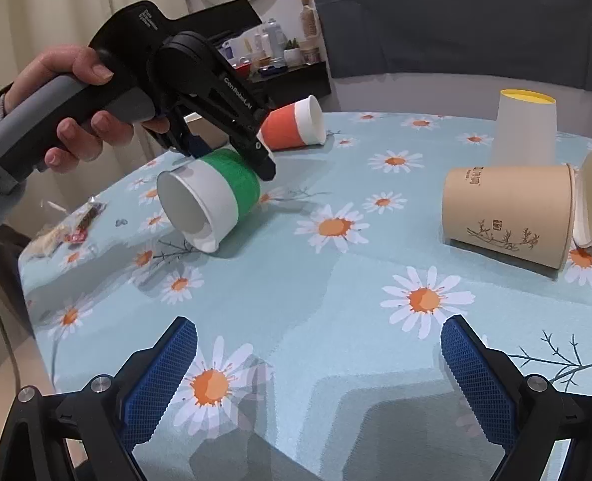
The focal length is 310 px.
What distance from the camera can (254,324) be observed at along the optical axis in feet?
0.608

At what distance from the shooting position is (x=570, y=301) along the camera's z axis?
12.9cm

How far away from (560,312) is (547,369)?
0.139 feet

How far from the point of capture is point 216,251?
260 millimetres

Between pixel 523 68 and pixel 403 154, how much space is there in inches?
28.79

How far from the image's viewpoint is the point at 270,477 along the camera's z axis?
10.7 cm

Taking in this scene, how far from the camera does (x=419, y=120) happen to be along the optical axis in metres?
0.441

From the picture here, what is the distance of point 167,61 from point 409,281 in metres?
0.204

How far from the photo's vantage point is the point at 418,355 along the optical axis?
0.141 m

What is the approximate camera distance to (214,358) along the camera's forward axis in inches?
6.69

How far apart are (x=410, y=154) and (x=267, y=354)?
28.0cm

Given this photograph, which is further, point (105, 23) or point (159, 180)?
point (159, 180)

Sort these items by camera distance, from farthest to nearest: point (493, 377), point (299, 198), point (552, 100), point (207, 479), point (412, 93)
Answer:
point (412, 93), point (299, 198), point (552, 100), point (207, 479), point (493, 377)

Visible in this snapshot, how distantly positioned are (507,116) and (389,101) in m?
0.887

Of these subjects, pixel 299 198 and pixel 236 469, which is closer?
pixel 236 469

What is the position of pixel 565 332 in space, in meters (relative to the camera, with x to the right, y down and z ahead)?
(0.149, 0.053, 0.116)

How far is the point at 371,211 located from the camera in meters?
0.257

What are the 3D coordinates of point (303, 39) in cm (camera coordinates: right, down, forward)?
(2.0, -78.1, 100.9)

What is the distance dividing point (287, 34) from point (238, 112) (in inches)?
44.28

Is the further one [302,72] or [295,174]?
[302,72]

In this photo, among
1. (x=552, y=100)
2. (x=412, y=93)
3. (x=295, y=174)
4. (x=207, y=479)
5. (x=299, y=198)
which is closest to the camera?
(x=207, y=479)

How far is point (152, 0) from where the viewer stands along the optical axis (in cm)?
97.3

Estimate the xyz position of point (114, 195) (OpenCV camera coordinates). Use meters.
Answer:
(-0.326, -0.078, 0.476)
